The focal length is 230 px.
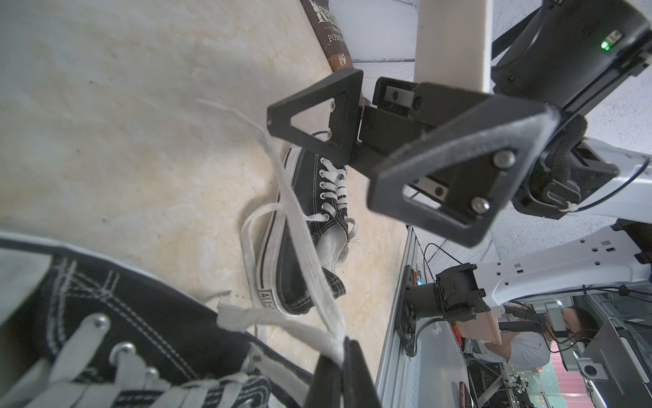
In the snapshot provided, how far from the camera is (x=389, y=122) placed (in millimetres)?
157

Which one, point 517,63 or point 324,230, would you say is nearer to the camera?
point 517,63

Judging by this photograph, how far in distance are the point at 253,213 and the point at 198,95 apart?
4.25 inches

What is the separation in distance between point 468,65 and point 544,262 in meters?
0.384

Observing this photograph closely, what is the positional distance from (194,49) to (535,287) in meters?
0.539

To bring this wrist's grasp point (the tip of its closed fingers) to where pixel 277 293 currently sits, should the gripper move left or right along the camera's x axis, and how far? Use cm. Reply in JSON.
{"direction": "left", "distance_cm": 4.4}

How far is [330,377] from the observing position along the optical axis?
69 mm

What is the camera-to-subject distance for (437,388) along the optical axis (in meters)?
0.501

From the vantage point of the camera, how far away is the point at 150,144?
0.510ft

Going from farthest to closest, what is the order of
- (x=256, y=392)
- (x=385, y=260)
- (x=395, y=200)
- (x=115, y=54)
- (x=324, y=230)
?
(x=385, y=260), (x=324, y=230), (x=115, y=54), (x=256, y=392), (x=395, y=200)

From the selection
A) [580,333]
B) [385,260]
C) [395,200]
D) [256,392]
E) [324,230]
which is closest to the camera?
[395,200]

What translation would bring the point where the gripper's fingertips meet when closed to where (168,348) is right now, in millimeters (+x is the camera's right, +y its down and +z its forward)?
(-80, 9, 15)

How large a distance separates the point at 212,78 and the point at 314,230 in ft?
0.561

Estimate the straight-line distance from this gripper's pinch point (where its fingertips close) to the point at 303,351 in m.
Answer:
0.144

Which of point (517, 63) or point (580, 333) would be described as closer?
point (517, 63)

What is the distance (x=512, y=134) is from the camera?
0.086m

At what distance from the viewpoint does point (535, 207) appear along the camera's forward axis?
0.199 m

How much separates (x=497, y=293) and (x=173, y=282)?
1.500ft

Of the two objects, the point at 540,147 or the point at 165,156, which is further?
the point at 165,156

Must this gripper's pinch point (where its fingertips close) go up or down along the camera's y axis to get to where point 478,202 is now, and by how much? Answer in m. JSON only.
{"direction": "up", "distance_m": 0.056}

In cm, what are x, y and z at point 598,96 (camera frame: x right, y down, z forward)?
(18.1, -7.7, 15.6)

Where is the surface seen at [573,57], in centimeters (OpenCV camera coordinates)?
(14.4, -9.0, 13.7)

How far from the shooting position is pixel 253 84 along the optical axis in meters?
0.269

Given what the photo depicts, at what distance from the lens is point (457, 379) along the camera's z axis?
0.683 metres

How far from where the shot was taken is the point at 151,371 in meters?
0.102

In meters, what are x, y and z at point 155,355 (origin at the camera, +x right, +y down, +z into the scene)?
(-0.082, 0.060, 0.105)

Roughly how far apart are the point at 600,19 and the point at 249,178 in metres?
0.257
